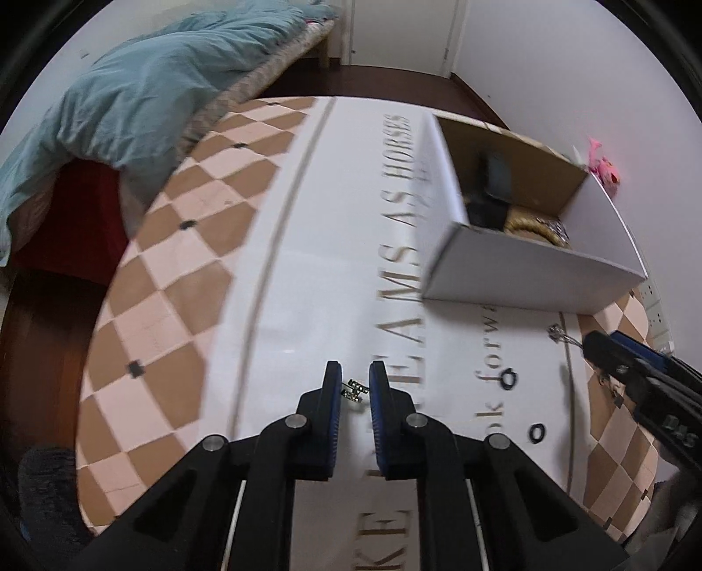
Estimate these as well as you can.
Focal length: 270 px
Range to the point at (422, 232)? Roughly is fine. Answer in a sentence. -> From where the picture was taken, the point at (422, 232) is about 17 cm away.
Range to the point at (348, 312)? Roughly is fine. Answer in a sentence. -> From where the picture was taken, the point at (348, 312) is about 16 cm away.
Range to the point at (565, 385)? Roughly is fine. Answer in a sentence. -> From where the picture was taken, the point at (565, 385) is about 14 cm away.
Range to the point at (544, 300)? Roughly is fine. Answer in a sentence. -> From where the picture was taken, the point at (544, 300) is about 16 cm away.
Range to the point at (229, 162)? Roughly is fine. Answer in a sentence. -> From where the picture was taken, the point at (229, 162) is about 23 cm away.
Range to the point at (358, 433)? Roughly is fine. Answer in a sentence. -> From where the picture was taken, the point at (358, 433) is about 13 cm away.
